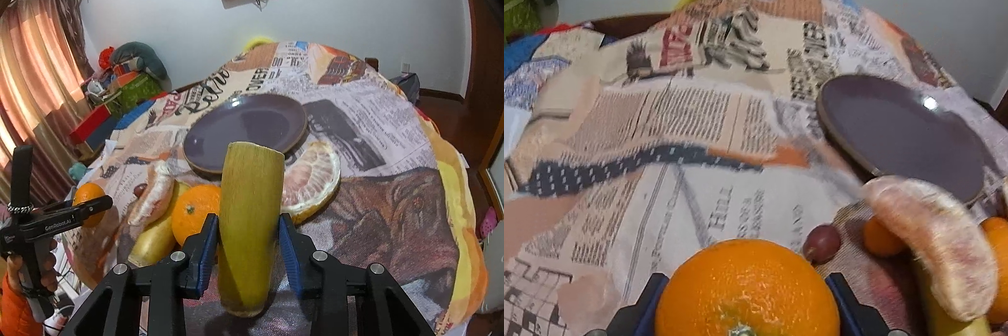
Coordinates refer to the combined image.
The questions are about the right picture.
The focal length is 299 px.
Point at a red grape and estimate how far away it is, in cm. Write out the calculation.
Pixel: (821, 242)
Opposite edges: (809, 232), (834, 256)
Apparent span = √((834 - 809)² + (256 - 232)²) = 35 px
Actual span ≈ 2.0 cm
Depth = focal length · actual span / apparent span = 299 · 2.0 / 35 = 17.1 cm
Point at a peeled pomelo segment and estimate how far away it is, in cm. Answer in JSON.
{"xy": [937, 249], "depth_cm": 13.7}
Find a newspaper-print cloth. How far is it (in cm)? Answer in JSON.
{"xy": [661, 191], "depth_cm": 18.0}
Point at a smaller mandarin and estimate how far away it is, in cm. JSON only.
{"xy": [881, 237], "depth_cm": 16.9}
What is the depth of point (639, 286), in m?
0.14
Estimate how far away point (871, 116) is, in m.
0.28
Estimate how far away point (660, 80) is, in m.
0.27
